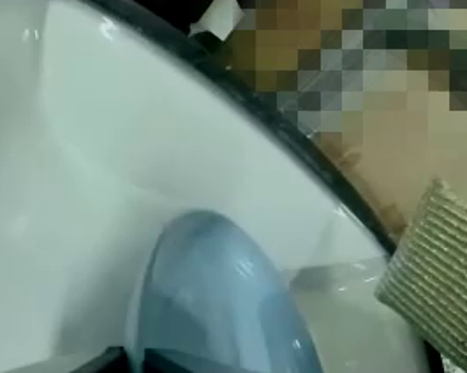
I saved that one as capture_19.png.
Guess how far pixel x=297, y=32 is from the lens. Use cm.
39.0

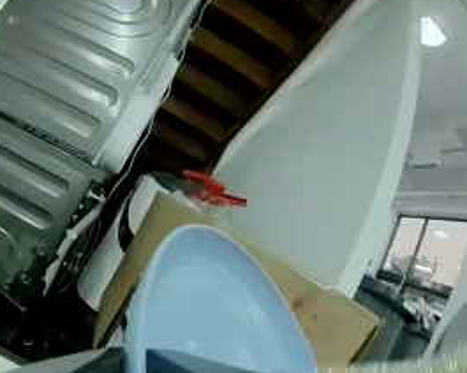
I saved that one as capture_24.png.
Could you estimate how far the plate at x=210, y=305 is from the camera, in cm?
16.9

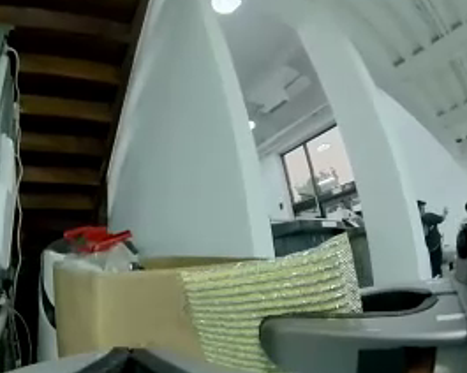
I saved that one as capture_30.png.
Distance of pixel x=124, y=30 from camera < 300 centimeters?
yes

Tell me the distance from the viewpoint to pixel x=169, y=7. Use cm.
150.0

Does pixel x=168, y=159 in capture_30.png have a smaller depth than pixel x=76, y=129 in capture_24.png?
no

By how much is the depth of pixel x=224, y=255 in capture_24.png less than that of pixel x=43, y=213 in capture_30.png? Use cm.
169.3

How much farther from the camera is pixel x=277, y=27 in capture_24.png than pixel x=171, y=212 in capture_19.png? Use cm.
143.1

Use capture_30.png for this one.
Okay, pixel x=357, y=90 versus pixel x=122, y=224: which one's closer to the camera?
pixel x=357, y=90

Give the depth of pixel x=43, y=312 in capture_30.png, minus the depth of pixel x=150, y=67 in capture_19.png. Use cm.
80.1

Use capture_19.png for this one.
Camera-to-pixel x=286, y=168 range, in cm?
23.3

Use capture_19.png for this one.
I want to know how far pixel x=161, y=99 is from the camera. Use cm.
17.8

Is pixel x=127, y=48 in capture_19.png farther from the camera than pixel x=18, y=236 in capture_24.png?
no

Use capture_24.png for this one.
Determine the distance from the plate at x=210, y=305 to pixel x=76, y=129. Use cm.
59.5

